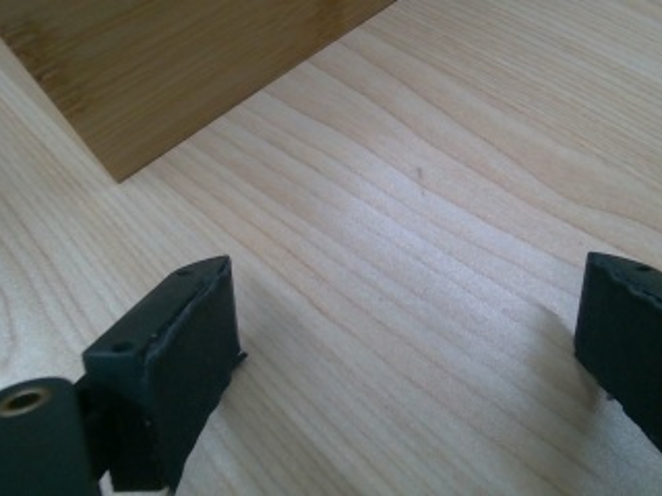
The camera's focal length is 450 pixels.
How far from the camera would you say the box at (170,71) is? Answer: 0.119 m
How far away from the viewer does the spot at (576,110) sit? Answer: 0.131 m
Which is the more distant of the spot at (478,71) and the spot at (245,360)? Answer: The spot at (478,71)
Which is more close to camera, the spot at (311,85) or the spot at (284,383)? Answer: The spot at (284,383)
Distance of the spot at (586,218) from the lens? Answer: 0.113 m
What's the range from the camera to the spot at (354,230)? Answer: 0.116 m
